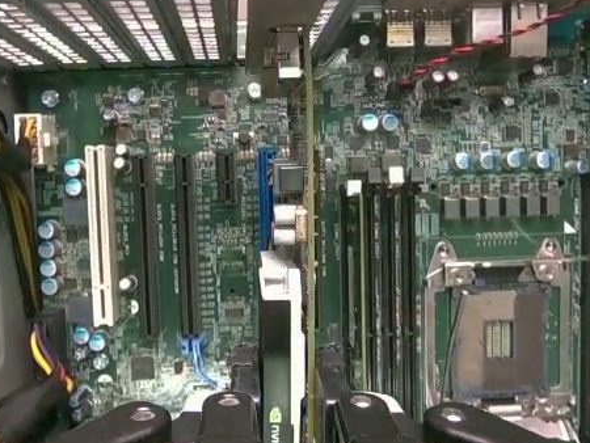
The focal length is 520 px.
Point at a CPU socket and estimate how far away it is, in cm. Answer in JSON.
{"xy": [498, 338], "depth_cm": 26.6}
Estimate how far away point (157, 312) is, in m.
0.258
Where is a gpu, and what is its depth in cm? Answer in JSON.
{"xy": [282, 437], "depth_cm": 12.9}
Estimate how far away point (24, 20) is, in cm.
17.3
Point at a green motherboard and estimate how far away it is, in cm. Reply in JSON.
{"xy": [190, 122], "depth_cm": 25.6}
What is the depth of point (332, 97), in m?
0.257
